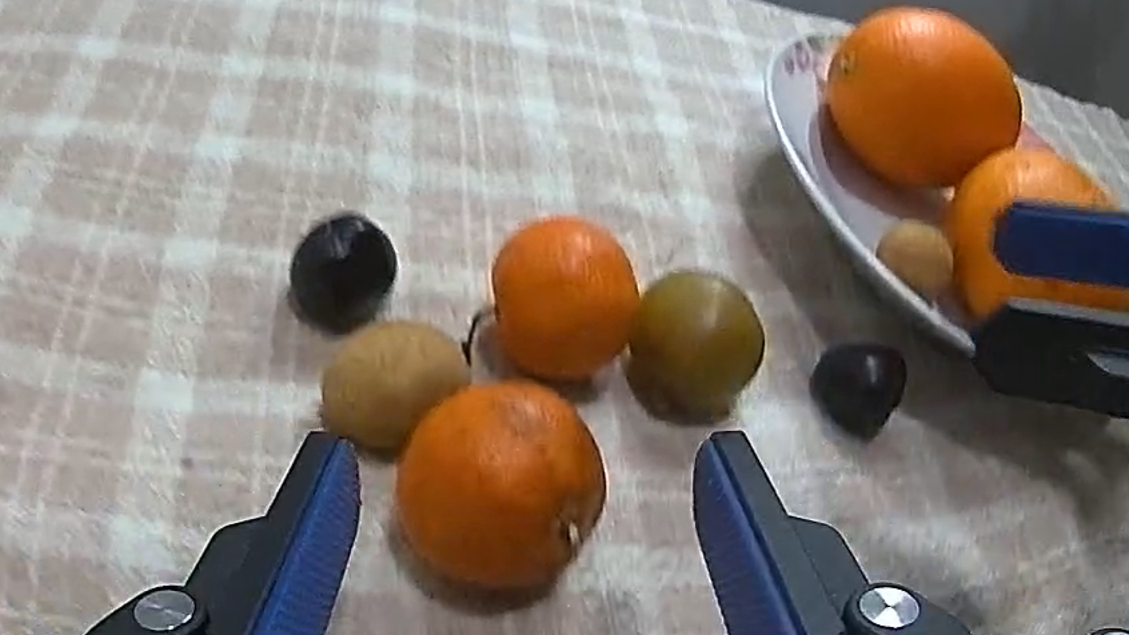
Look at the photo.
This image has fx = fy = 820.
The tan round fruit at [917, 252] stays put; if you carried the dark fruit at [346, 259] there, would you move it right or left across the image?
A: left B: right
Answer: B
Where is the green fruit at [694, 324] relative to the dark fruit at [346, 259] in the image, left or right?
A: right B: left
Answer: A
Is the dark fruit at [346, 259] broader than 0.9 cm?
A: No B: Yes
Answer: B
